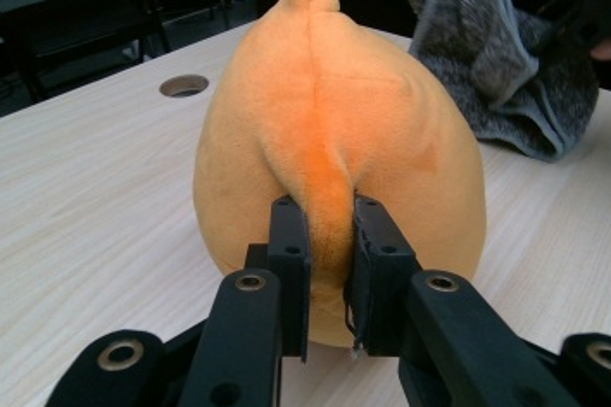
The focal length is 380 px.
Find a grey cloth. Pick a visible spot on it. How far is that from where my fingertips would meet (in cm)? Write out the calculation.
Where the fingertips would meet: at (308, 190), depth: about 10.8 cm
Grey cloth: at (523, 95), depth: about 27.1 cm
Forward = object depth - fingertip depth = 27.1 - 10.8 = 16.3 cm
Right of the fingertips: about 16.4 cm
Down from the fingertips: about -7.7 cm
Distance = sqrt(forward^2 + right^2 + down^2) = sqrt(16.3^2 + 16.4^2 + (-7.7)^2) = 24.4 cm
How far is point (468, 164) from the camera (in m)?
0.13
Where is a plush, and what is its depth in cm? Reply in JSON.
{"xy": [335, 123], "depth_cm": 10.2}
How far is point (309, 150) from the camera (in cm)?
9.8
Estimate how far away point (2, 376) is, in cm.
17.5
